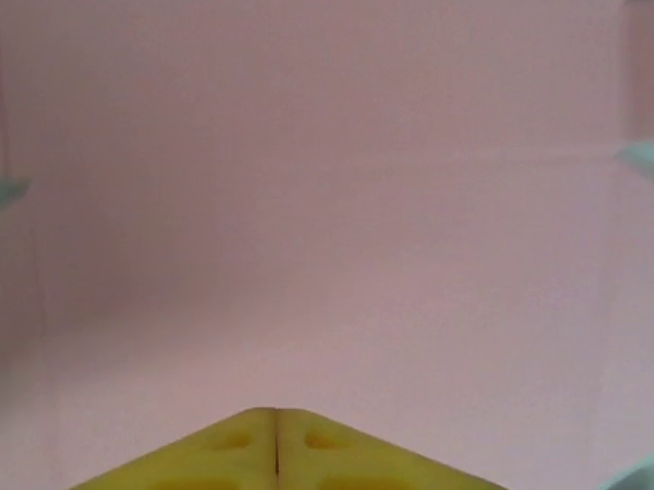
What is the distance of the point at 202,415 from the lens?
0.423 ft

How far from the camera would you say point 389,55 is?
13.2 centimetres

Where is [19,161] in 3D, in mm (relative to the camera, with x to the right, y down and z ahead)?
(-56, -15, 104)

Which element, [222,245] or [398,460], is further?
[222,245]

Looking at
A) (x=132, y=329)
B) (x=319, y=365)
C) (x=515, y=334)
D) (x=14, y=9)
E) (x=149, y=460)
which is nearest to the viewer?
(x=149, y=460)

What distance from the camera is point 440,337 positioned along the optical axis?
0.152 metres

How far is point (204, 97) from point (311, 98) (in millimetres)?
23

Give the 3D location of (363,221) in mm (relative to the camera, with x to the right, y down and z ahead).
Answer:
(8, -5, 137)

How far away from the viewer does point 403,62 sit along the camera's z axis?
133mm

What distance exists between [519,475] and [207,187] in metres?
0.120

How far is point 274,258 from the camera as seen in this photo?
0.129m

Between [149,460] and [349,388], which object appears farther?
[349,388]

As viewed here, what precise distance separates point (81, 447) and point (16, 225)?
47mm

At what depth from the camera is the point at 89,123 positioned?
0.353 feet

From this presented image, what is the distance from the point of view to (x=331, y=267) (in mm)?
136

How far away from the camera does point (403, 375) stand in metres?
0.150

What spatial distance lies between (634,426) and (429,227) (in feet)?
0.330
